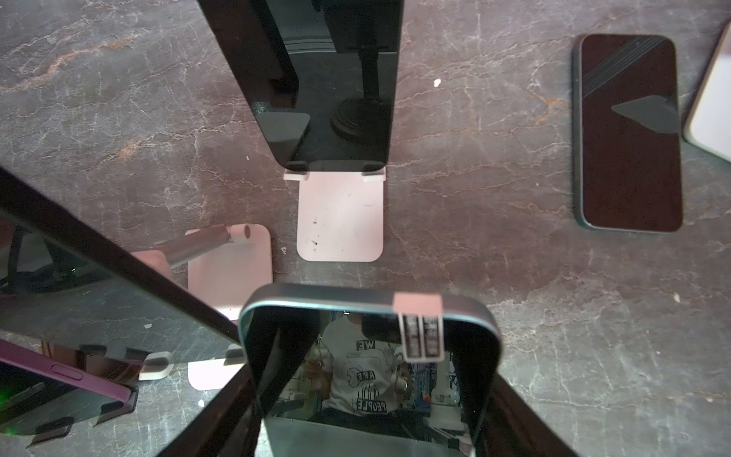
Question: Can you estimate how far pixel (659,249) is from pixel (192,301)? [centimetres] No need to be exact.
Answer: 30 cm

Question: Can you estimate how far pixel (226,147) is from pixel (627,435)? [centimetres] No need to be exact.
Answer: 36 cm

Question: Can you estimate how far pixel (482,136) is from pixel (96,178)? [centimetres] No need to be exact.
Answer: 33 cm

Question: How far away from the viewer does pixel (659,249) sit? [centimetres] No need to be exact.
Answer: 19 cm

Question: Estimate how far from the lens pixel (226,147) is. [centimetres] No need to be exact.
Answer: 22 cm

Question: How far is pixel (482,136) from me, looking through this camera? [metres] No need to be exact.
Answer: 0.21 m

